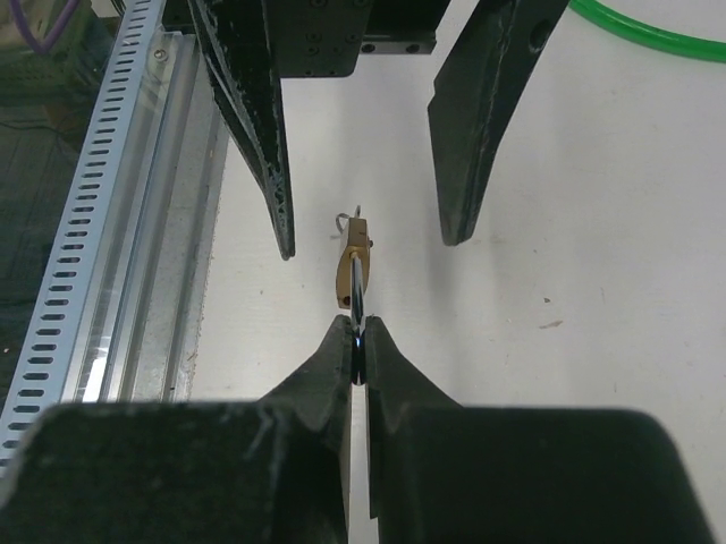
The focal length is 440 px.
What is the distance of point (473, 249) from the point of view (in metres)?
0.30

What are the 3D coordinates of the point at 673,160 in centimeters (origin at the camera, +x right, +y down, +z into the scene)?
(22.4, -8.3, 31.7)

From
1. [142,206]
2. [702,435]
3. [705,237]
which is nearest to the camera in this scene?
[702,435]

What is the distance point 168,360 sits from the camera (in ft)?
0.97

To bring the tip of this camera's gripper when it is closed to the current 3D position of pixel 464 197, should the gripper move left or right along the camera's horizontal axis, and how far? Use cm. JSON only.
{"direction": "right", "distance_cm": 4.0}

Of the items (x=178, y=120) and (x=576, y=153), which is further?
(x=178, y=120)

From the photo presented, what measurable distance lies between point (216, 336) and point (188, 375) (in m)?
0.03

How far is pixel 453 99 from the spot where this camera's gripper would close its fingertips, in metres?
0.09

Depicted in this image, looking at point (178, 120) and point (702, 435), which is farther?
point (178, 120)

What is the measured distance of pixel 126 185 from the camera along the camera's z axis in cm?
34.9

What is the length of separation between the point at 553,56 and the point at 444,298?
0.759 feet

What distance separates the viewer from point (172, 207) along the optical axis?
13.34 inches

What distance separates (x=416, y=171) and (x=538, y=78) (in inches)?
5.17

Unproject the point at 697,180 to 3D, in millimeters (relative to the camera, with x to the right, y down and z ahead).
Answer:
(236, -67, 310)

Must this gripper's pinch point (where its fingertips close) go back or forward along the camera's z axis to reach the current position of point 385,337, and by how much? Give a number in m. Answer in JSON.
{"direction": "back", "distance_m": 0.028}

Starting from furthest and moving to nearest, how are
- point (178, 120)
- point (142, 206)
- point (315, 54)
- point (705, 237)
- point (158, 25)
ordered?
point (158, 25), point (178, 120), point (142, 206), point (705, 237), point (315, 54)

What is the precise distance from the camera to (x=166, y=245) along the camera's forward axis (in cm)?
32.7

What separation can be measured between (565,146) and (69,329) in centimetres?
38.4

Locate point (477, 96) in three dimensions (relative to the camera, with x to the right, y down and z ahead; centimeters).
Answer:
(3.8, -6.1, 15.0)

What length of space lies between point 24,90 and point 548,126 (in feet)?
2.81

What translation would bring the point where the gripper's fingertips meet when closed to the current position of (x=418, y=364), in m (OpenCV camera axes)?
(0.035, 0.039, 0.130)

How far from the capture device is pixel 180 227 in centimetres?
33.2

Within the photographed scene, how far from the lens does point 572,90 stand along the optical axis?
347 mm

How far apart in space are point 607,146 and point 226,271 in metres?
0.29

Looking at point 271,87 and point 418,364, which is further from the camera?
point 418,364

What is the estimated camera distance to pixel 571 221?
30.6 cm

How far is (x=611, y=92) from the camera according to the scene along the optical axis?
0.34 meters
